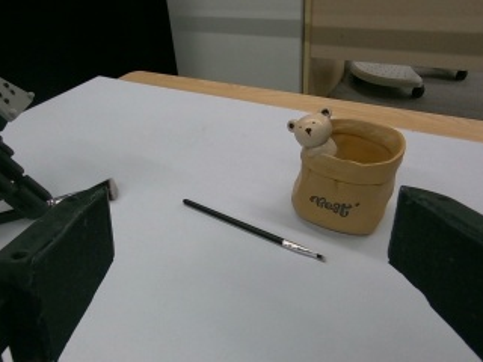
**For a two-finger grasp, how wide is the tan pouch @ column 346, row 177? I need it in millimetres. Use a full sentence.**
In reality, the tan pouch @ column 346, row 177 is 74 mm wide.

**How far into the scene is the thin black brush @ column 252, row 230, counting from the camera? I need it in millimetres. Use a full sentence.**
The z-distance from the camera to the thin black brush @ column 252, row 230 is 297 mm.

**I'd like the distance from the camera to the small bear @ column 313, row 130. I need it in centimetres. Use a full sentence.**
The depth of the small bear @ column 313, row 130 is 24.0 cm.

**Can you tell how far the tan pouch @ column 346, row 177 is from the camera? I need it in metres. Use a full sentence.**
From the lens, the tan pouch @ column 346, row 177 is about 0.244 m away.

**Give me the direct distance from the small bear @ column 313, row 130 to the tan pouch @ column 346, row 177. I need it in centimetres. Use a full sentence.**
A straight line from the small bear @ column 313, row 130 to the tan pouch @ column 346, row 177 would be 4.3 cm long.

